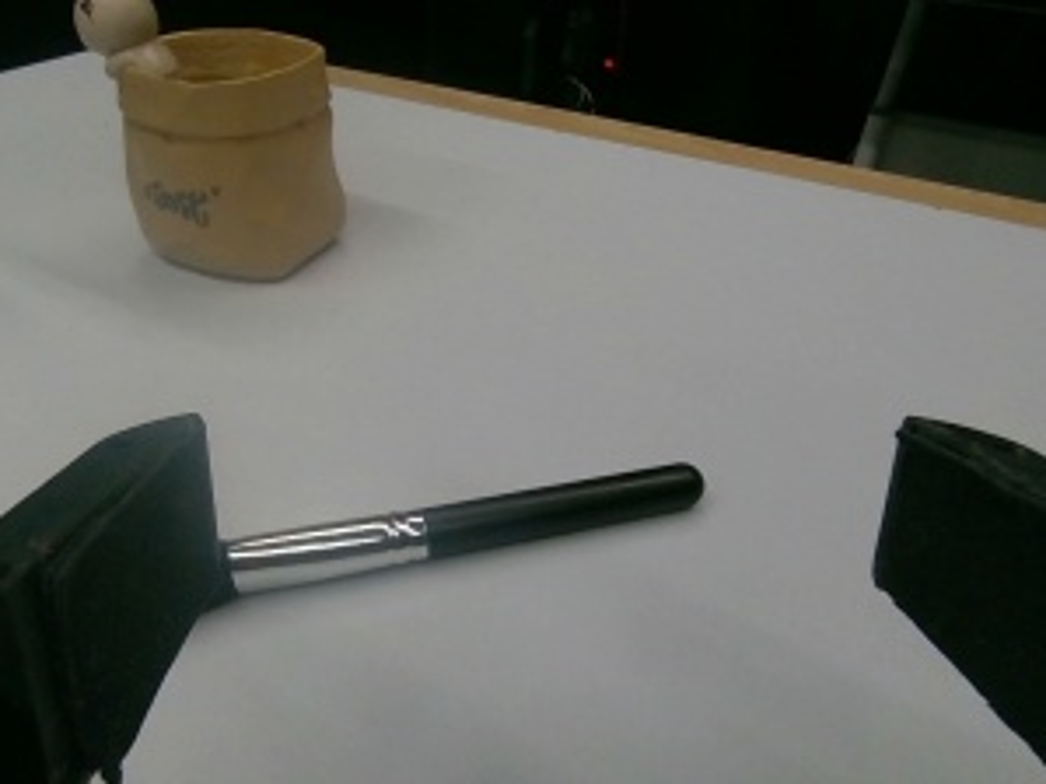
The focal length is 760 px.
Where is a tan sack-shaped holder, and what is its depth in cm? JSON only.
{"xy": [229, 155], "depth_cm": 26.8}
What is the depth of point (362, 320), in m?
0.28
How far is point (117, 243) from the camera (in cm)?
33.0
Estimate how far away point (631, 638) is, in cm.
17.1
